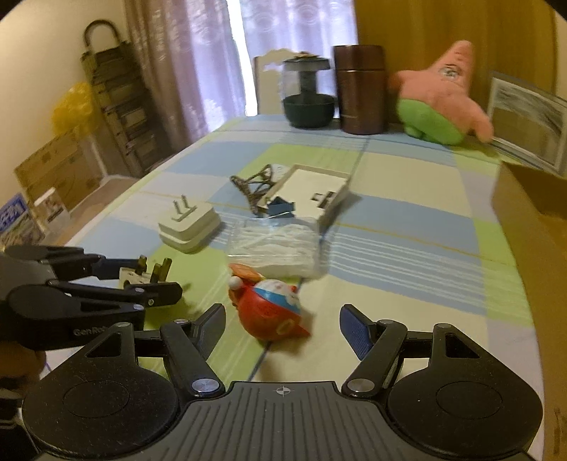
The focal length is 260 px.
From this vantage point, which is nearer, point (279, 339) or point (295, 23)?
point (279, 339)

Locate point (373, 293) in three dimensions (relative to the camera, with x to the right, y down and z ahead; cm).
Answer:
(7.6, 4.0, 20.9)

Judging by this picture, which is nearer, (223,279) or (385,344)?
(385,344)

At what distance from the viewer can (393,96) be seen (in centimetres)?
45.8

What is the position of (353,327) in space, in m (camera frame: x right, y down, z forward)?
(0.032, 0.038, 0.114)

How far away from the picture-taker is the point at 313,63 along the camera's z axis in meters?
0.455

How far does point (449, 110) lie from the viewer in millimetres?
361

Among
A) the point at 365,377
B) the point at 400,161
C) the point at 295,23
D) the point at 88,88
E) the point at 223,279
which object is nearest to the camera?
the point at 365,377

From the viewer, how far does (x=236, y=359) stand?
18.2cm

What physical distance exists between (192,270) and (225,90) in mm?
1625

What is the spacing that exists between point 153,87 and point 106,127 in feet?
1.639

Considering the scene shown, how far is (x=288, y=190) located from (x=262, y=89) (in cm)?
118.8

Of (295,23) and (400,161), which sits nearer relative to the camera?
(400,161)

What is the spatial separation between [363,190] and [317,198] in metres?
0.071

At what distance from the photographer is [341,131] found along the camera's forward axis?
1.705 ft

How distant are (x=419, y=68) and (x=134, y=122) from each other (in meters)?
2.086

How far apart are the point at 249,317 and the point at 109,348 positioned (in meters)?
0.113

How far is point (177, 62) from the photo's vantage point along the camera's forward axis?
1437mm

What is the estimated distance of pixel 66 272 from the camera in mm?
159

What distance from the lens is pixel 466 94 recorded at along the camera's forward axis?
0.358 m

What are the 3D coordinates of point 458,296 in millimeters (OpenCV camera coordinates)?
(152, 44, 190)

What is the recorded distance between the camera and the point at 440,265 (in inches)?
8.63

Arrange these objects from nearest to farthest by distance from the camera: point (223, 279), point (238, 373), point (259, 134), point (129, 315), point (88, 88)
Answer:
point (129, 315)
point (238, 373)
point (223, 279)
point (259, 134)
point (88, 88)
